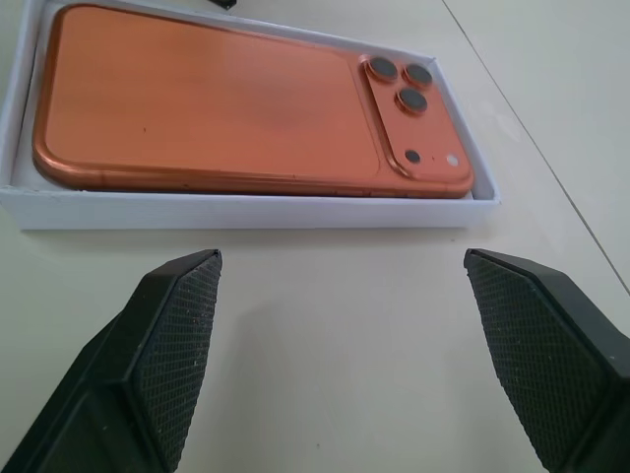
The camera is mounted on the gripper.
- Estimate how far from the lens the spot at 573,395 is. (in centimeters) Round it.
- 6 cm
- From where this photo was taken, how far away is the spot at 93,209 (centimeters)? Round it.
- 12 cm
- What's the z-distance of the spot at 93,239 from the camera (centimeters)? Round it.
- 13 cm
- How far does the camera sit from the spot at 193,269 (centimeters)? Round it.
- 8 cm
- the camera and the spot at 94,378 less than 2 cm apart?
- no
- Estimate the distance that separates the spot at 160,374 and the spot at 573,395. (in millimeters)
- 67 mm
